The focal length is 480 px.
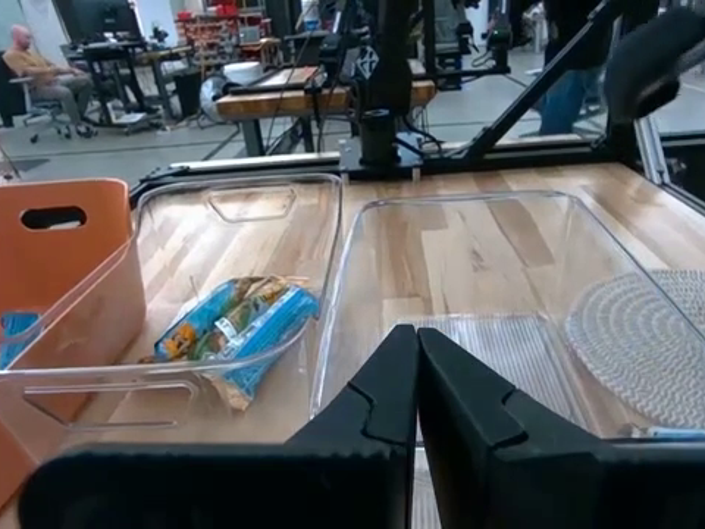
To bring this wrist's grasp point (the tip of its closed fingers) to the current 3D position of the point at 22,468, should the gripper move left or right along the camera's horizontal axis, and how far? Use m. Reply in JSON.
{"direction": "left", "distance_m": 0.206}

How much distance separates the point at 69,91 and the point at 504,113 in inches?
199.20

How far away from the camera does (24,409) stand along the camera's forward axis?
0.976 ft

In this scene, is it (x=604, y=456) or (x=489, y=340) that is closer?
(x=604, y=456)

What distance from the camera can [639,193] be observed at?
1.970 ft

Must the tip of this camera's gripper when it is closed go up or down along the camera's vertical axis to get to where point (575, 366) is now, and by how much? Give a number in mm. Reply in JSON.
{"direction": "down", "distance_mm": 51}

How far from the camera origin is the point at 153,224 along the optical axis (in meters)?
0.667

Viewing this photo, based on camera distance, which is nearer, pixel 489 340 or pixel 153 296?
pixel 489 340

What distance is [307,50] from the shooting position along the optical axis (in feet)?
10.722

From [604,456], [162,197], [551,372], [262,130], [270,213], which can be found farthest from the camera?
[262,130]

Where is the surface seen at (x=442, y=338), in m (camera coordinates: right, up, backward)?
(0.018, -0.015, -0.095)

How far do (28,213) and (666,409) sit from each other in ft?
1.716

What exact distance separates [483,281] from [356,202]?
0.911 feet

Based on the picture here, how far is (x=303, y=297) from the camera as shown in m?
0.401

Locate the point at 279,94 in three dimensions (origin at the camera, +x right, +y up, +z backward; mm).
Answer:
(-281, 663, -1885)

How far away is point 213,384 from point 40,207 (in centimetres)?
24.4

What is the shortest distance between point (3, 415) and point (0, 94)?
5.278 m

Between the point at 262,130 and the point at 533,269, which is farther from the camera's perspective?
the point at 262,130

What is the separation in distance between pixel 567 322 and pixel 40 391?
36.4cm

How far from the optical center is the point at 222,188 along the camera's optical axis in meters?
0.787

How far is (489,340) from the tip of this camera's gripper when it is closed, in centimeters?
26.8

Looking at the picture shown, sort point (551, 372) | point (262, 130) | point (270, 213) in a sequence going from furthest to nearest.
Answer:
point (262, 130) > point (270, 213) > point (551, 372)

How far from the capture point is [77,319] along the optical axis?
342mm

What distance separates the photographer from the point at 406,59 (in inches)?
25.44

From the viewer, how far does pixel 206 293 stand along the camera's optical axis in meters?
0.474

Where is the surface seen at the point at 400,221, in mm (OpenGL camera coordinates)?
(60, 54, -592)

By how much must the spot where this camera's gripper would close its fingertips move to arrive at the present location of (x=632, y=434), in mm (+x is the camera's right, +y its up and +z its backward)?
(147, -79, -157)
